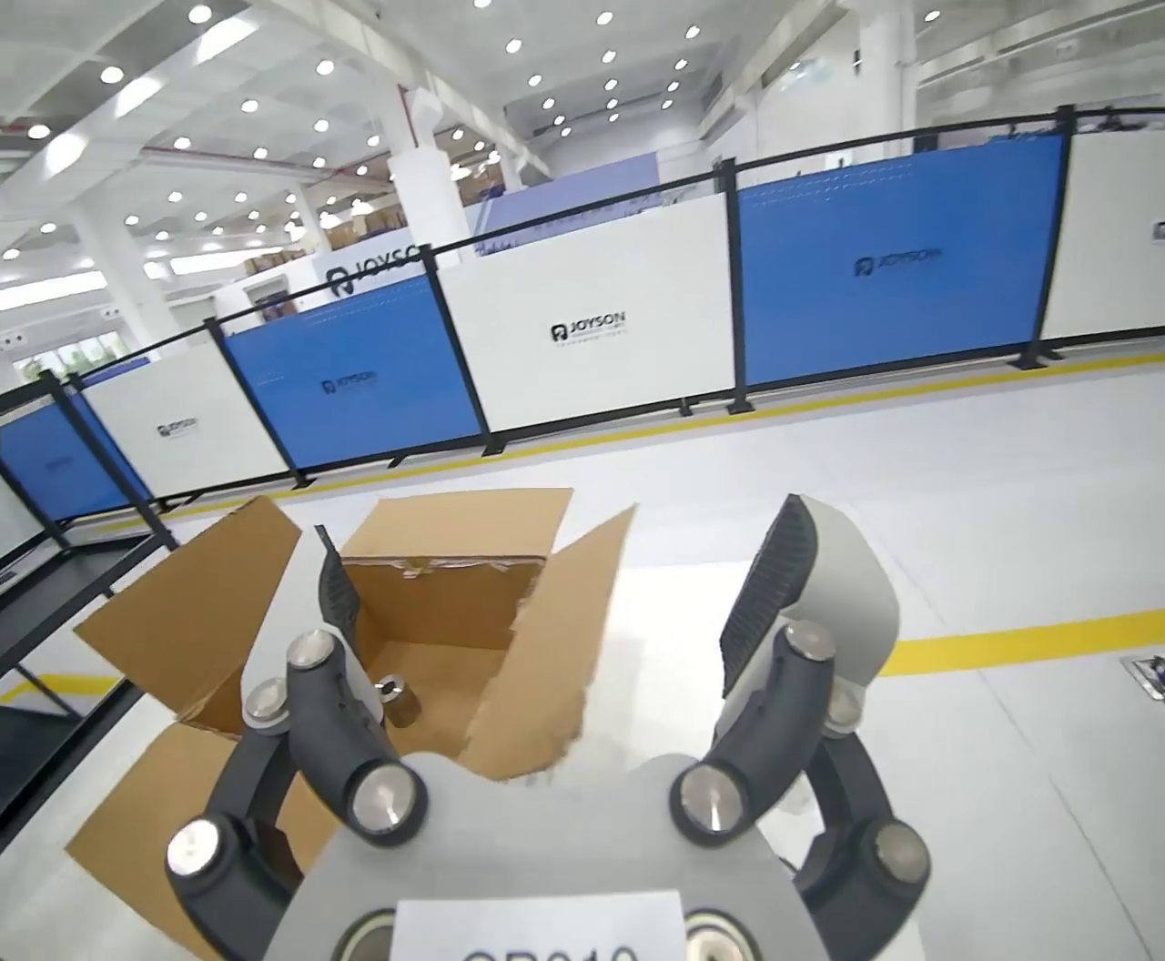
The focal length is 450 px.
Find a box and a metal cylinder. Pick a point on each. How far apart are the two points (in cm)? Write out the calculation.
Box: at (491, 625), depth ≈ 53.3 cm
Metal cylinder: at (402, 709), depth ≈ 49.5 cm
Gap in the image plane ≈ 12.3 cm
Depth gap = 53.3 − 49.5 = 3.8 cm
Total distance = √(gap in the image plane² + depth gap²) = √(12.3² + 3.8²) = 12.9 cm
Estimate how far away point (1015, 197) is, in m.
1.831
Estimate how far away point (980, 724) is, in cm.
88.6
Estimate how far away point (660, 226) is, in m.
2.103
